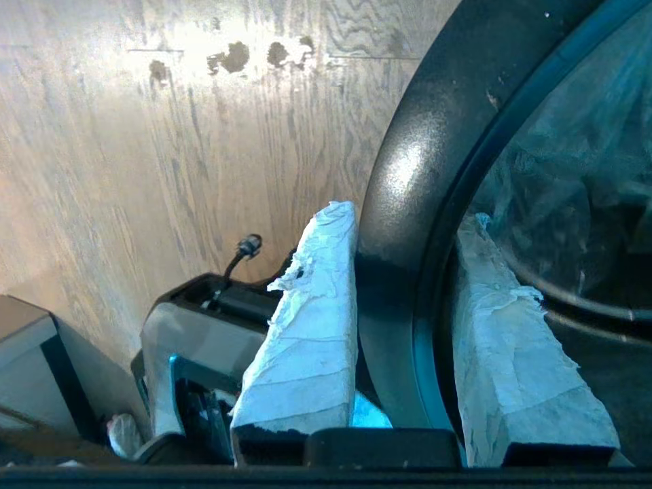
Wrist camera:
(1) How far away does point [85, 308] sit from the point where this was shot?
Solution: Approx. 129.4 cm
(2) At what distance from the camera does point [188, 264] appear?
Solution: Approx. 95.9 cm
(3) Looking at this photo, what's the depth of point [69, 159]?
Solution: Approx. 100.5 cm
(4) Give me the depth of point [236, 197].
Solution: Approx. 79.8 cm
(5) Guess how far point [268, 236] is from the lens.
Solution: Approx. 80.0 cm
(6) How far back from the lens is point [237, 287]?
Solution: Approx. 59.2 cm
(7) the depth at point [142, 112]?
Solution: Approx. 82.5 cm
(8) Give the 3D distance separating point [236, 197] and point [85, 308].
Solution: Approx. 76.7 cm
